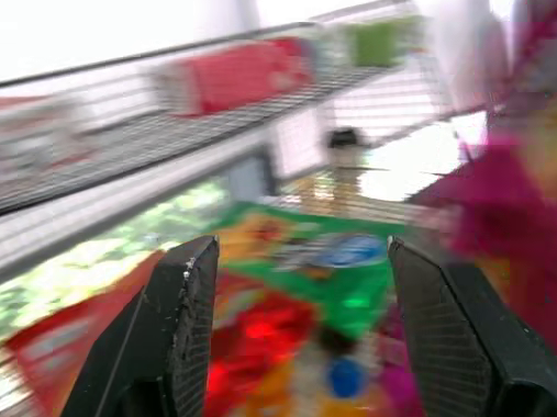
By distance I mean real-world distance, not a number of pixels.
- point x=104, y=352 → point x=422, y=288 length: 59 mm
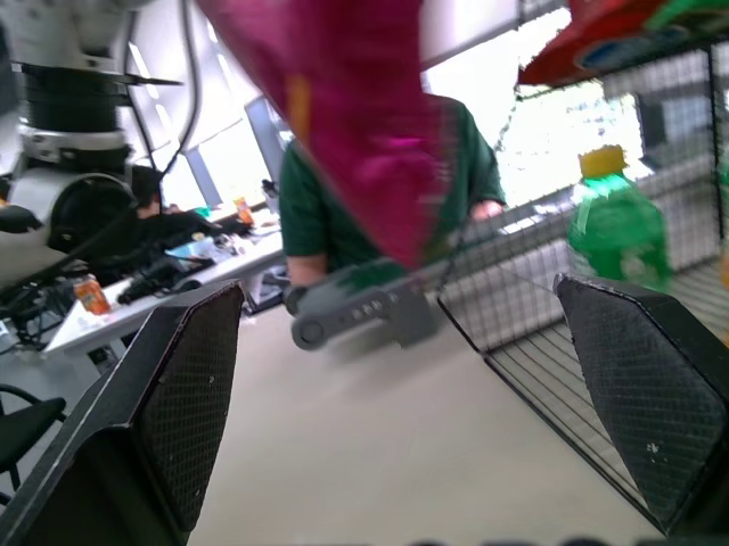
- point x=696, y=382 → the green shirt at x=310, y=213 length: 838 mm
